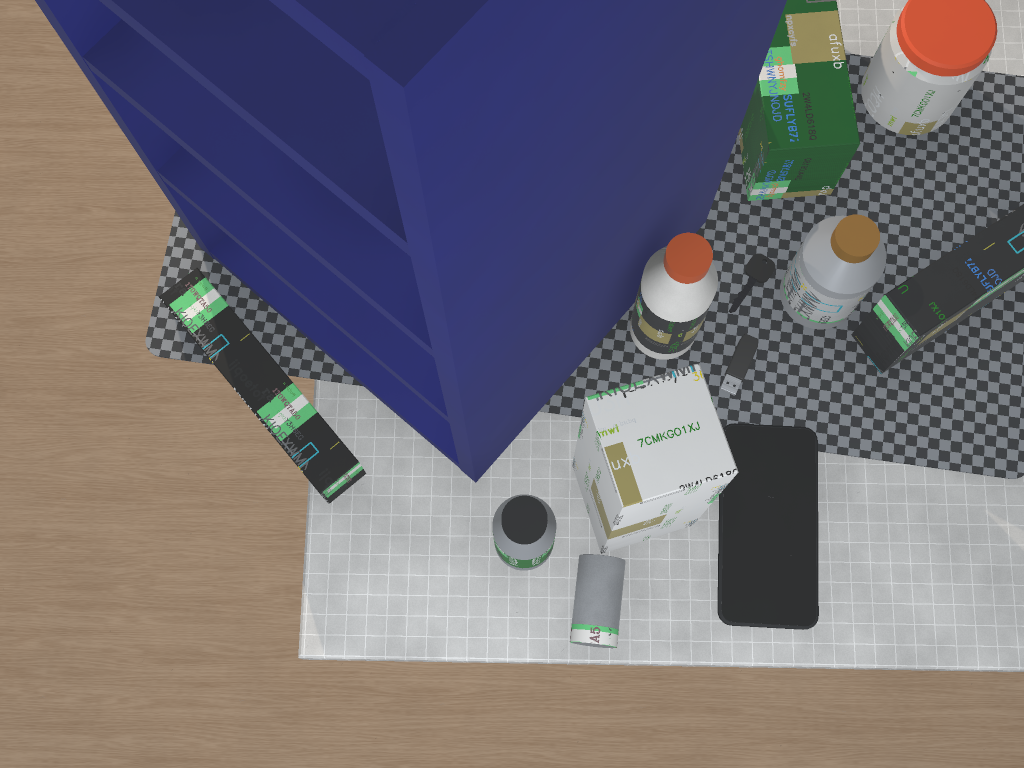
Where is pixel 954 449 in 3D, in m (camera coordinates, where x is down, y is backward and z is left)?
(0.048, -0.938, -0.323)

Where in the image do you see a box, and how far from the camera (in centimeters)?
(651, 457), 73.4 centimeters

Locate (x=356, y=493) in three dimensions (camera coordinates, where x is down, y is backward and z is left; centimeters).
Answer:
(8.0, -93.5, 11.3)

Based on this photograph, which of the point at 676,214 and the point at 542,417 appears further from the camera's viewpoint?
the point at 542,417

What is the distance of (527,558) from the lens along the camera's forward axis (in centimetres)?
85.4

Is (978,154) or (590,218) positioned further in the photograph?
(978,154)

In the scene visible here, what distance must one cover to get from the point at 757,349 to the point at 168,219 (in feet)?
4.148

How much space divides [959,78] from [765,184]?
0.503ft

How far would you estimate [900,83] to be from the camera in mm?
939

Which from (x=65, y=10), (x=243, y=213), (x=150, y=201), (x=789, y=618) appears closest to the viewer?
(x=65, y=10)

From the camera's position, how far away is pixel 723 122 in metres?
0.772

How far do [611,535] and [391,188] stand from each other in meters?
0.390

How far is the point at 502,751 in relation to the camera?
177.1cm

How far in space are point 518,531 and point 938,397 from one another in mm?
345

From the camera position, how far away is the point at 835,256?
869mm

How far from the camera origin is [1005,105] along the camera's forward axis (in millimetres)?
1009

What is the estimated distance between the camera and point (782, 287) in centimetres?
96.0

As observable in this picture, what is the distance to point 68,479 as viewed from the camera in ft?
6.148
